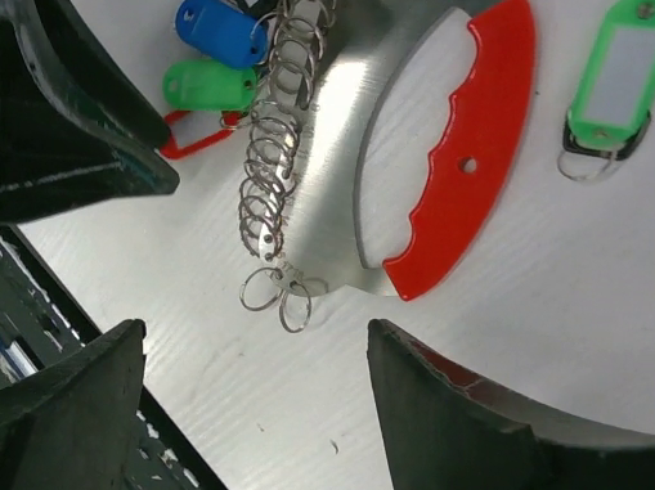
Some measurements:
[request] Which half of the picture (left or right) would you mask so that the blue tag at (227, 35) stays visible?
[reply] right
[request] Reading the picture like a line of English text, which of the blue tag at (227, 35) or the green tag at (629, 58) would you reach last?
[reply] the green tag
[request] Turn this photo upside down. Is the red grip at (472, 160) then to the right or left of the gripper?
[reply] left
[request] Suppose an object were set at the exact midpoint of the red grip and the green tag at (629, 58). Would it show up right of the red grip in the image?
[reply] yes
